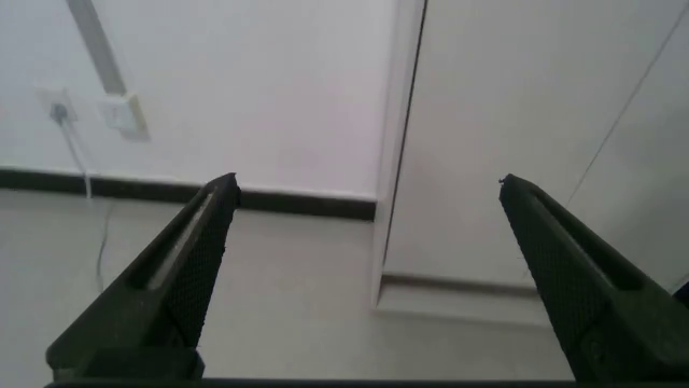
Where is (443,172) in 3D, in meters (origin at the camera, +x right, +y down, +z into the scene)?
(0.102, -0.026, 0.359)

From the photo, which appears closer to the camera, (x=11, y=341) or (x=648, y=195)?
(x=648, y=195)

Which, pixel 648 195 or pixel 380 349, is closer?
pixel 648 195

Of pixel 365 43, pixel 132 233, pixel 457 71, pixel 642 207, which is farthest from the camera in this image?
pixel 132 233

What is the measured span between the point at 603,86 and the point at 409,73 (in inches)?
6.52

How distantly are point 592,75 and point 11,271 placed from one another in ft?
2.797

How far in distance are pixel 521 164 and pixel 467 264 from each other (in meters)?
0.158

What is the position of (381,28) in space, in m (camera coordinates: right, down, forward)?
(0.052, -0.227, 0.467)

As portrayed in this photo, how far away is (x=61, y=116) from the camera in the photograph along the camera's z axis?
1.926 ft

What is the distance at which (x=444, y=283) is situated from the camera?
541 millimetres

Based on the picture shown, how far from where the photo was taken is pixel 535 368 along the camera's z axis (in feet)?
1.595

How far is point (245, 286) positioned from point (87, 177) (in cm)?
38.7

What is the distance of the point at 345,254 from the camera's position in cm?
60.8

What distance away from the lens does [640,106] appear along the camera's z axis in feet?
0.993

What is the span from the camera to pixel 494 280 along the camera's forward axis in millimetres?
476

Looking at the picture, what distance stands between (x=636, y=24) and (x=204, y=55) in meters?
0.498

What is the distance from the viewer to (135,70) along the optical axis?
52.9cm

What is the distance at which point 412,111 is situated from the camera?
0.316 m

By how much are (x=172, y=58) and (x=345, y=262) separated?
16.33 inches

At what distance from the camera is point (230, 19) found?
475 millimetres

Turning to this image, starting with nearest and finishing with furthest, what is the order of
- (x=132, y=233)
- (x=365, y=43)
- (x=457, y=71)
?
(x=457, y=71) → (x=365, y=43) → (x=132, y=233)

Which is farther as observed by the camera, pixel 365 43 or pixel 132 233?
pixel 132 233

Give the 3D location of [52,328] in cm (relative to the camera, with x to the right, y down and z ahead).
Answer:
(-43.4, 19.4, 51.5)
